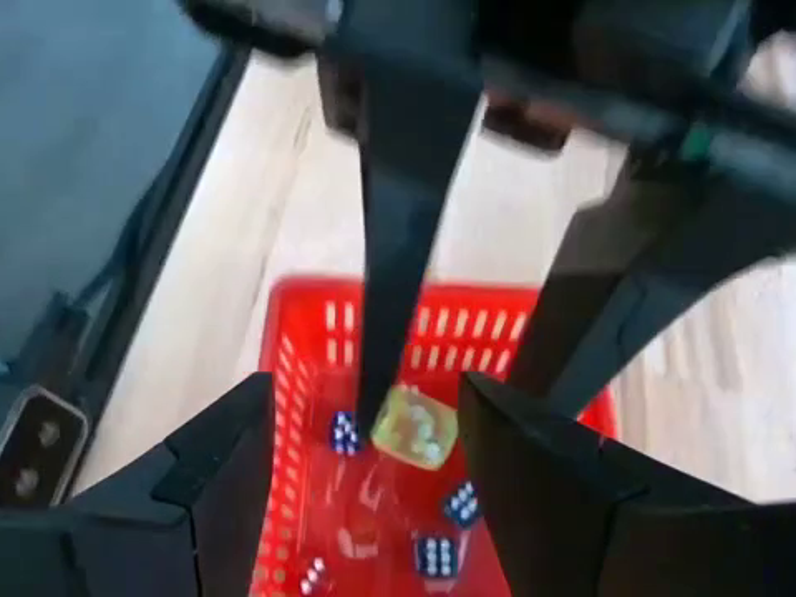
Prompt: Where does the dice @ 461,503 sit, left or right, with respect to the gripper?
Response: right

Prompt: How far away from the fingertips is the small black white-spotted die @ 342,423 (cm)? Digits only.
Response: 11.0

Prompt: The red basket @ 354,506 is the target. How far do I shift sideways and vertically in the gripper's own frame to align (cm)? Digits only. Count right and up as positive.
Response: [0.1, -9.5]

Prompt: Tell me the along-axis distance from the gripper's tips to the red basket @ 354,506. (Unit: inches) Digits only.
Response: 2.8

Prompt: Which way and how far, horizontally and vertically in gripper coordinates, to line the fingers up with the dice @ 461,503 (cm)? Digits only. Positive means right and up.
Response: [4.1, -8.5]

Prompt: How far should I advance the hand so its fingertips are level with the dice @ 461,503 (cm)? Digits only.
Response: 6.3

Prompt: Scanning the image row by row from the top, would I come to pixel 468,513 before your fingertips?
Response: no

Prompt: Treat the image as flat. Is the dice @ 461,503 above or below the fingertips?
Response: below

